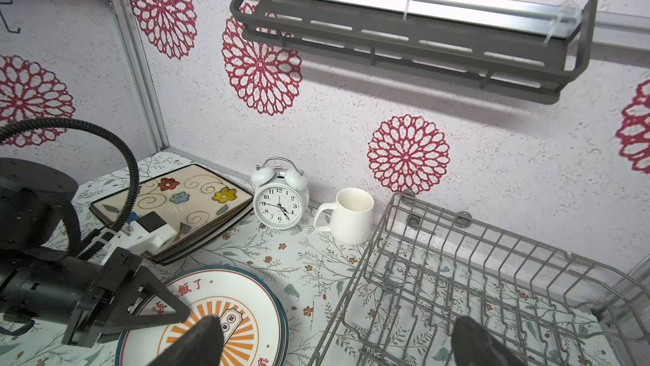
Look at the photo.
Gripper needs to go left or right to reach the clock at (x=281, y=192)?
Left for the clock at (x=281, y=192).
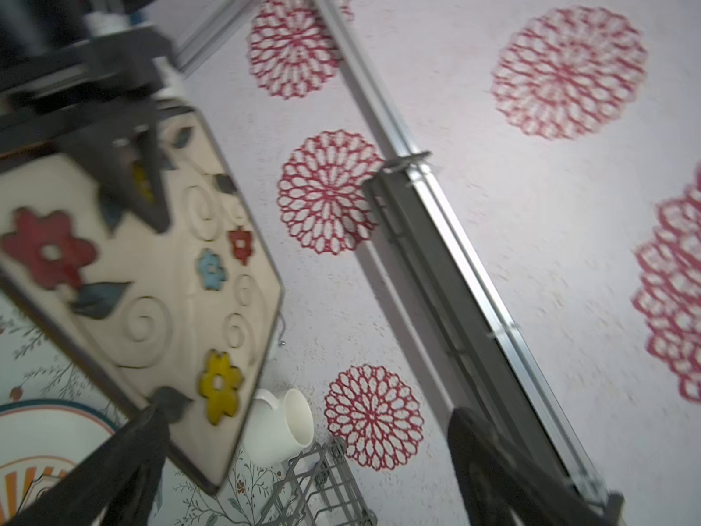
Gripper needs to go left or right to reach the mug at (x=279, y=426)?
Left for the mug at (x=279, y=426).
